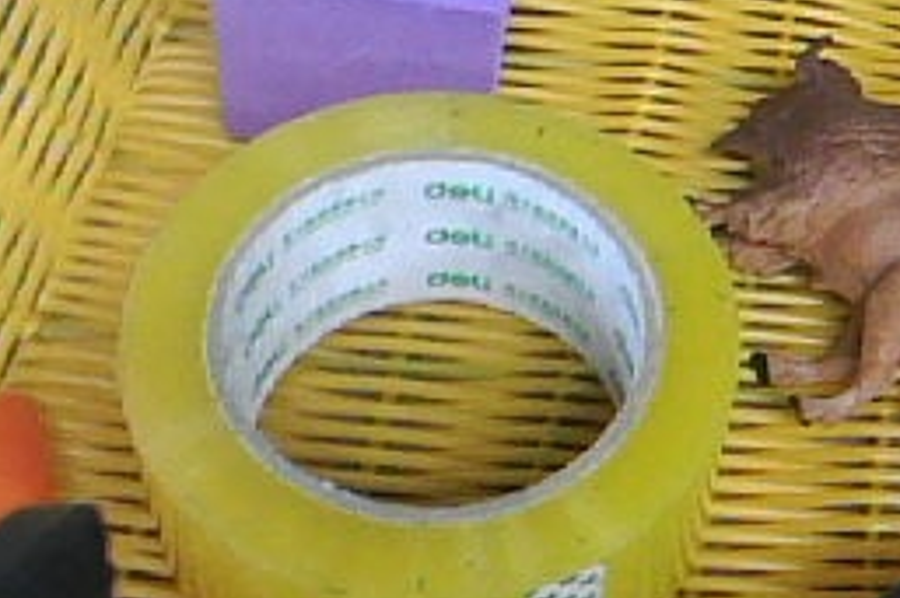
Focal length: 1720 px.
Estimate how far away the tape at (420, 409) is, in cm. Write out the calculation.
Physical size ~ 10.4 cm
Edges: (127, 409), (726, 409)
Size in pixels = 726 - 127 = 599 px
Distance from the camera = focal length * physical size / size in pixels = 1720 * 10.4 / 599 = 29.9 cm
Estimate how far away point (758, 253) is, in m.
0.38
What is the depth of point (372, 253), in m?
0.35
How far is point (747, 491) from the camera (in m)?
0.35
